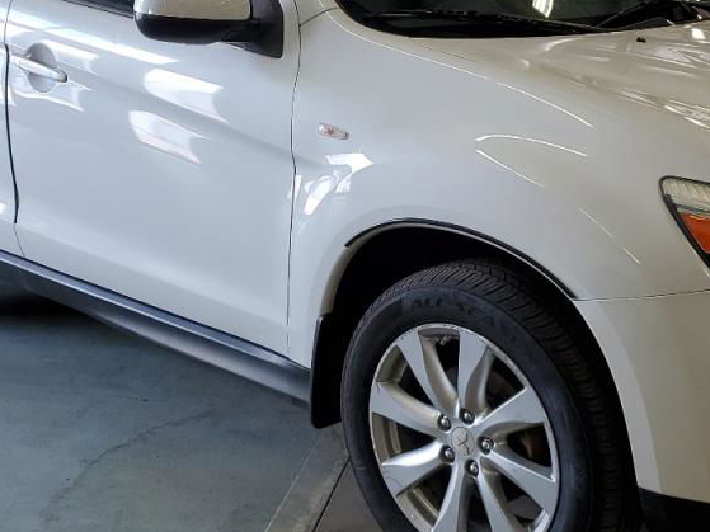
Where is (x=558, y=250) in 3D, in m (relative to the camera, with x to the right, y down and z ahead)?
(0.36, -0.03, 2.15)

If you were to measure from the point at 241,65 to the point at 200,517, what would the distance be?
105 centimetres

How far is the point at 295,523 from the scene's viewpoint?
2.83 metres

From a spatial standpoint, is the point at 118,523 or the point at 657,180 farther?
the point at 118,523

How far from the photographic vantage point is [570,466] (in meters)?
2.24

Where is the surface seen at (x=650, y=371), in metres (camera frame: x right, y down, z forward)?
(0.51, 0.18, 2.08)

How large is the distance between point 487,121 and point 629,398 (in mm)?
580

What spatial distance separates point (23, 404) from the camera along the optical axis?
3.50 metres

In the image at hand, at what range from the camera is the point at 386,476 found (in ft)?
8.50

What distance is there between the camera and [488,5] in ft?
9.30

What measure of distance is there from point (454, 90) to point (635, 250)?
519 mm

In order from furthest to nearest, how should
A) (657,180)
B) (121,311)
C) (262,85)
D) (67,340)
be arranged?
(67,340)
(121,311)
(262,85)
(657,180)

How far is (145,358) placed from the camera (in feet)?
12.5

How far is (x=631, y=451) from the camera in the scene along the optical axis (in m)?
2.18

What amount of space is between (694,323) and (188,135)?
4.21 ft

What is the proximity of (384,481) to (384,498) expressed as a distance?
42 mm

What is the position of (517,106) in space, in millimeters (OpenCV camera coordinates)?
(308, -302, 2269)

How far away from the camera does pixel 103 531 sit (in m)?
2.82

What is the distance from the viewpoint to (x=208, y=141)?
275 cm

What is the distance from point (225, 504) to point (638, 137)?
138cm

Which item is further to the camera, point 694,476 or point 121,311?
point 121,311

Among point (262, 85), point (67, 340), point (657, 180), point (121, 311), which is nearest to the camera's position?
point (657, 180)
